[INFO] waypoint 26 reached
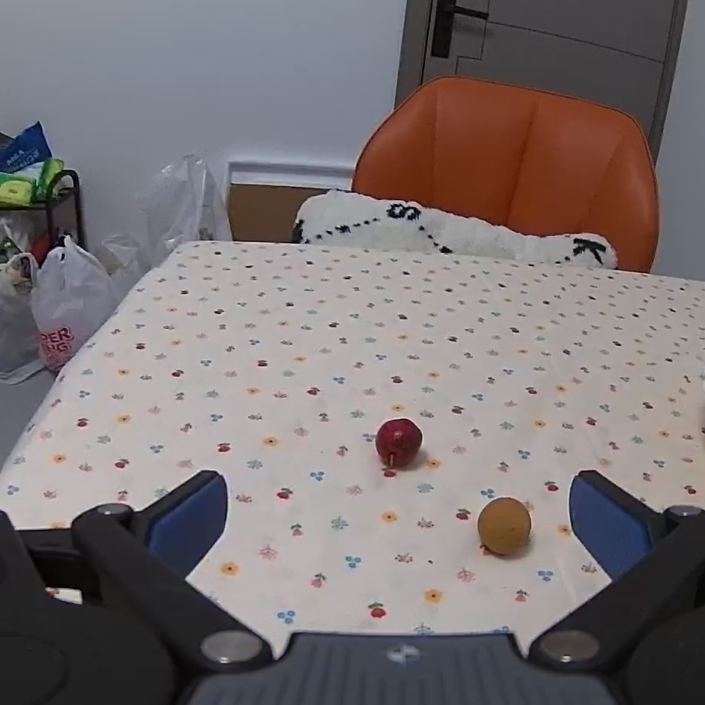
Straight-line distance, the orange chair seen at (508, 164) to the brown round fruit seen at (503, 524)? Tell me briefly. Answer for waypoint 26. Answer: Approximately 0.737 m.
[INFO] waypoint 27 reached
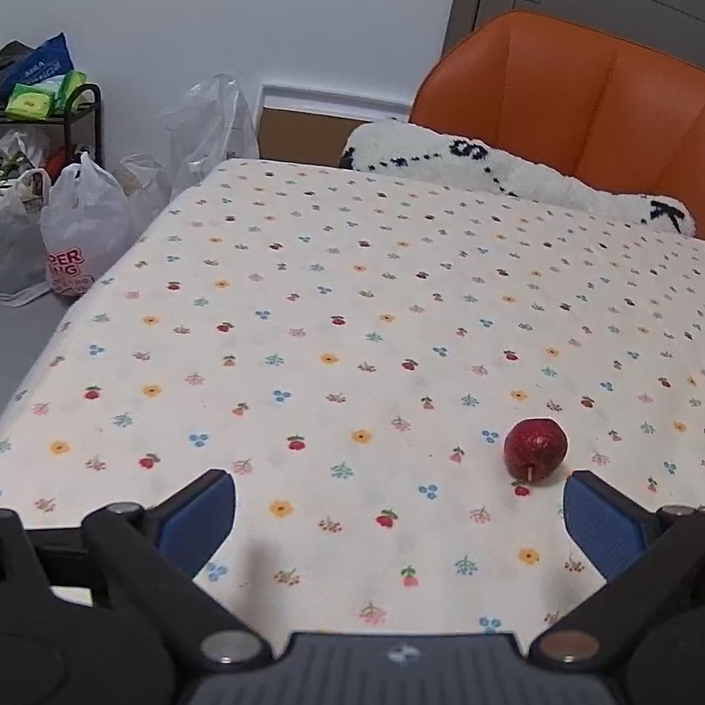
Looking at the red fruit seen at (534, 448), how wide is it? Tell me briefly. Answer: That'd be about 0.027 m.
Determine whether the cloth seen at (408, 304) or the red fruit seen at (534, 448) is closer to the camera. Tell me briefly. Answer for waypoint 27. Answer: Pretty sure it's the red fruit.
